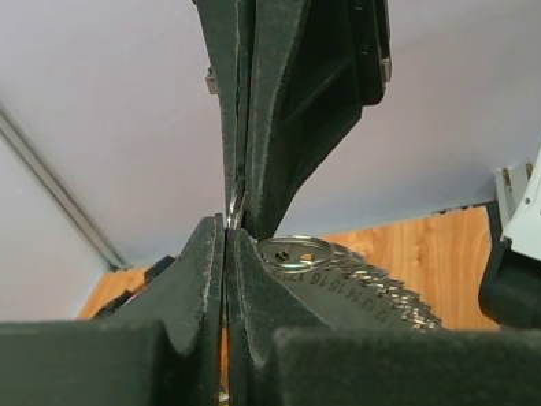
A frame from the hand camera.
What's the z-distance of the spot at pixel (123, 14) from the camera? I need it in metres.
I'd estimate 0.732m.
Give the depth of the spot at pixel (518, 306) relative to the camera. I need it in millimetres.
It's about 452mm away.
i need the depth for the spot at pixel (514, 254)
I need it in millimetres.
Around 462mm.
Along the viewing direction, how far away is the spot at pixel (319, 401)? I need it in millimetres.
The camera is 33mm from the spot at pixel (319, 401).
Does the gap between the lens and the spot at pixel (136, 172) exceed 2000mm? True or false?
False
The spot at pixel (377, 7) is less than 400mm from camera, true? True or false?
True
